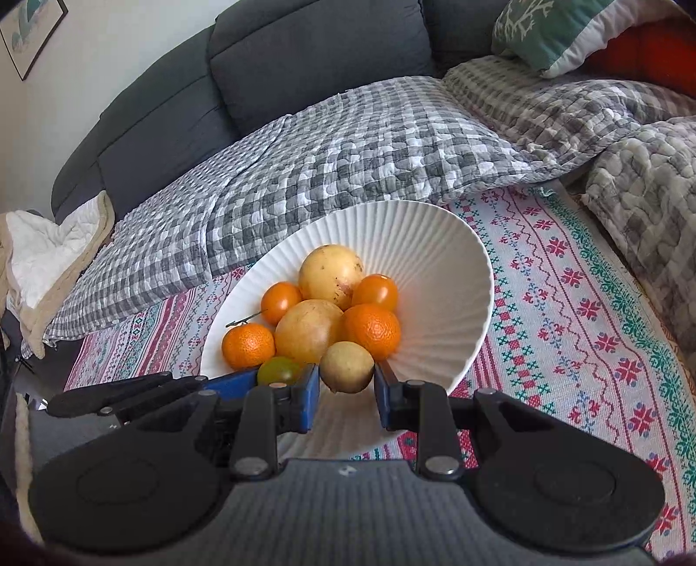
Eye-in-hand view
Which is the far one, pixel [478, 477] or pixel [612, 172]?
1. pixel [478, 477]
2. pixel [612, 172]
2.
Please report the distance between the lens and pixel [127, 307].
1. 43cm
2. 27cm
3. 103cm
4. 66cm
1.
Depth to pixel [276, 175], please.
1. 37cm
2. 81cm
1.
Is the distance from the camera to pixel [289, 135] smaller than the distance from the camera to pixel [135, 265]?
1. No
2. Yes
1.
